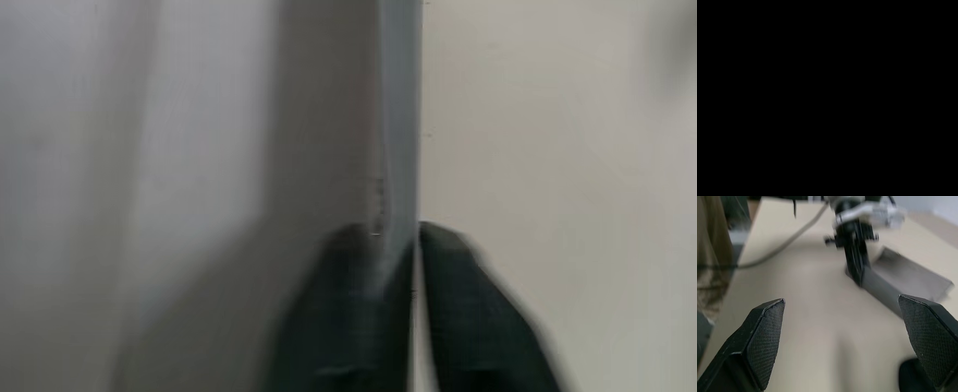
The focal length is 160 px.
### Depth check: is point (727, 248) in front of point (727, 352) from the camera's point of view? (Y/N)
N

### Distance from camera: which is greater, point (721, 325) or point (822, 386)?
point (721, 325)

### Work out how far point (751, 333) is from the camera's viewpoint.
0.060 m

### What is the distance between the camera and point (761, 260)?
0.315 m

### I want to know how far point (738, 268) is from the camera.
0.292 m

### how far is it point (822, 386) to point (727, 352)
0.135 m

